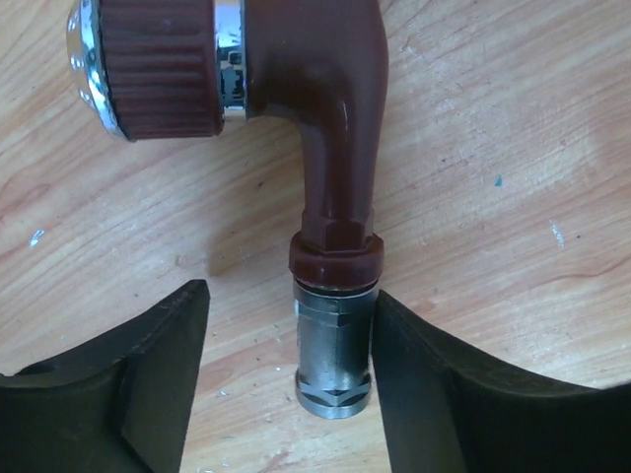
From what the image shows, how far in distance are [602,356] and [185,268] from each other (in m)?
0.163

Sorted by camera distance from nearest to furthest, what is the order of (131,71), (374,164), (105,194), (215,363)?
1. (131,71)
2. (374,164)
3. (105,194)
4. (215,363)

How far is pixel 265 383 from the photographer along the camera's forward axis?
18.0 centimetres

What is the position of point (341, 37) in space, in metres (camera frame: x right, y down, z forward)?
(0.006, -0.043, 0.093)

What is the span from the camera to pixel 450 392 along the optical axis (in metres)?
0.069

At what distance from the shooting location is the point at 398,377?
0.329 feet

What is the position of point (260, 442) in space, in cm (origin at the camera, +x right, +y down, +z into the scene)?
(-2.6, 9.8, 19.9)

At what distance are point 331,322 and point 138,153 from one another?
0.080m

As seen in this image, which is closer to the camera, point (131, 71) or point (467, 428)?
point (467, 428)

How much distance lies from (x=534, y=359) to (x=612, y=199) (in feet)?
0.223

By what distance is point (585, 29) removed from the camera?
0.116 m

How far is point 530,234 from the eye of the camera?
0.474 ft

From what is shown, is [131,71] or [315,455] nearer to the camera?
[131,71]

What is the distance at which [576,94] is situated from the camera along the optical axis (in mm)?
123

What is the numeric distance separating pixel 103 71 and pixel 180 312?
60 millimetres

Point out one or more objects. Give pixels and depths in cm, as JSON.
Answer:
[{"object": "worktop", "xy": [553, 148], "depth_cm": 13.1}]

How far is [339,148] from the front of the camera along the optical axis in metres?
0.103

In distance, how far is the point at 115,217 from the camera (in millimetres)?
143
